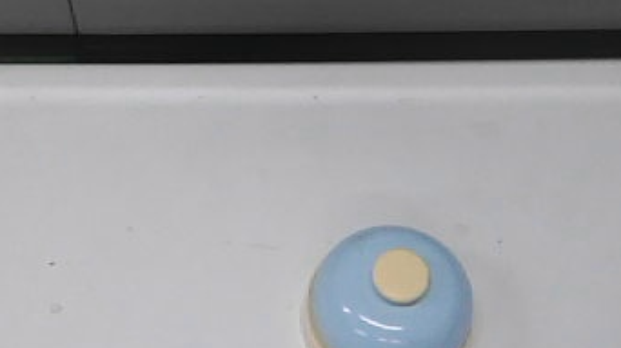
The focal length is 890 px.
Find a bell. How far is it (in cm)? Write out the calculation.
Pixel: (393, 309)
Edge pixels: (304, 313), (471, 313)
Apparent size = 471 − 304 = 167 px
Physical size ≈ 6.0 cm
Distance = focal length × physical size ÷ apparent size = 890 × 6.0 ÷ 167 = 32.0 cm
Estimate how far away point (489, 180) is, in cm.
37.3
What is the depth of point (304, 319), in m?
0.340
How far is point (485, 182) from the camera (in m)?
0.373
